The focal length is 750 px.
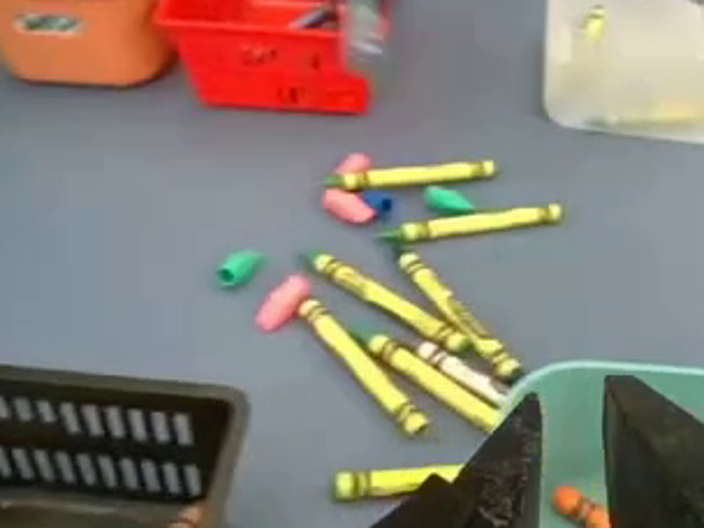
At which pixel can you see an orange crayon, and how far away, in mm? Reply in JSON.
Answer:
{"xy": [587, 517], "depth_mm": 243}

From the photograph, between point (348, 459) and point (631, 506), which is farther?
point (348, 459)

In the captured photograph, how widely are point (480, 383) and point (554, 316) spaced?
55 millimetres

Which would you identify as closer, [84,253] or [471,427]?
[471,427]

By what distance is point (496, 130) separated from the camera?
0.41 metres

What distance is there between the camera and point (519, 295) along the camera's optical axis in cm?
32.6

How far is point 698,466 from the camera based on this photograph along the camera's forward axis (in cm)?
6.9

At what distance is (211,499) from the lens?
20.5 centimetres

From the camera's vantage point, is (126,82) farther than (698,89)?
Yes

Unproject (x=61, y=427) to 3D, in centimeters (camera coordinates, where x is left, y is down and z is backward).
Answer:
(8.7, 5.0, -24.6)

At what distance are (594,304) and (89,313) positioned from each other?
213 mm

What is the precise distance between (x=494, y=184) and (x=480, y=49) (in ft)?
0.43

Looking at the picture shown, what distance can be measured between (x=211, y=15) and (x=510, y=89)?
0.582ft

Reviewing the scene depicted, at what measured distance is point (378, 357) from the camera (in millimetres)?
304

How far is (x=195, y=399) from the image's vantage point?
0.23m

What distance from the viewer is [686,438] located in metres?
0.08

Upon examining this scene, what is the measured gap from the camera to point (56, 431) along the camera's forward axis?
248mm

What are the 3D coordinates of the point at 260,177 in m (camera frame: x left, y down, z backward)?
(0.043, -0.043, -0.387)
